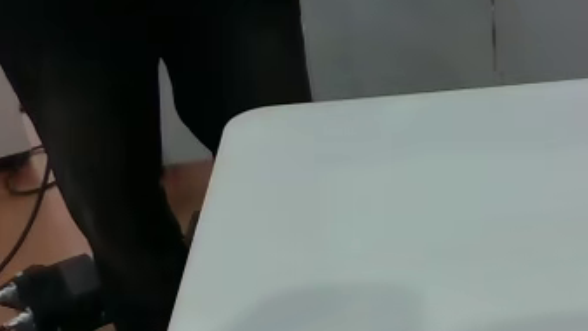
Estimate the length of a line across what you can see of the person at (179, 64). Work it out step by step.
Real size ≈ 37.0 cm
Opposite edges: (27, 112), (299, 27)
Size in pixels = √((299 - 27)² + (112 - 27)²) = 285 px
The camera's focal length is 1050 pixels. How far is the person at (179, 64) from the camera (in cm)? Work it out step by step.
Distance = focal length × real size / size in pixels = 1050 × 37.0 / 285 = 136.3 cm
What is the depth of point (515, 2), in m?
1.910
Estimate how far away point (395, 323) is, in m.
0.488
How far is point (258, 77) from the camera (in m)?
1.406
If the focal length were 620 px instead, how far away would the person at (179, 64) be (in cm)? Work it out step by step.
Distance = focal length × real size / size in pixels = 620 × 37.0 / 285 = 80.5 cm
